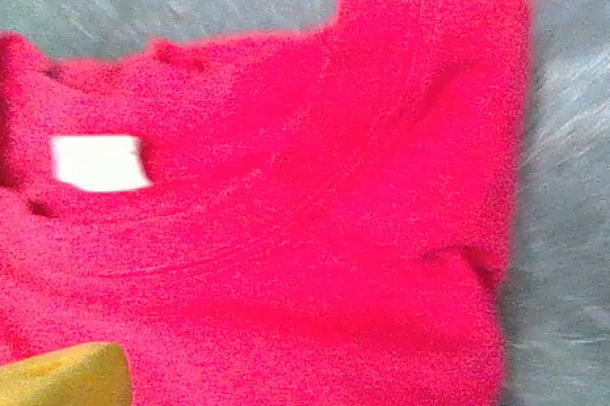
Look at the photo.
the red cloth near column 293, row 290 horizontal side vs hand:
left
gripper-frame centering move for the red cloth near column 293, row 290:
30 mm left and 37 mm down
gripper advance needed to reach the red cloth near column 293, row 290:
68 mm
